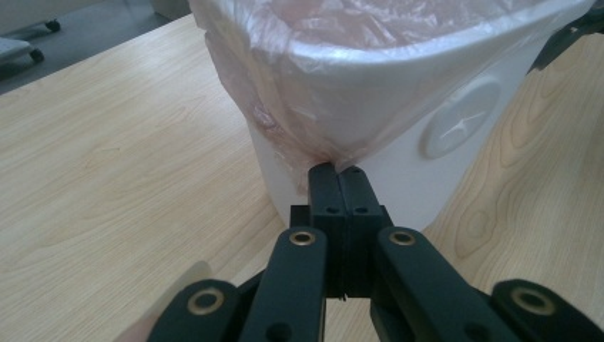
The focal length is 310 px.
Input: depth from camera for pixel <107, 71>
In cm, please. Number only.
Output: 36.8
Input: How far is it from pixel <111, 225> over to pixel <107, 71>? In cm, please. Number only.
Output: 23.2
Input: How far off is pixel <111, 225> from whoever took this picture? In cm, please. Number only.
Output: 22.8
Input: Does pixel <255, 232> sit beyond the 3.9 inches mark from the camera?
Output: yes
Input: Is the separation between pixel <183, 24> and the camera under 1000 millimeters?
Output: yes
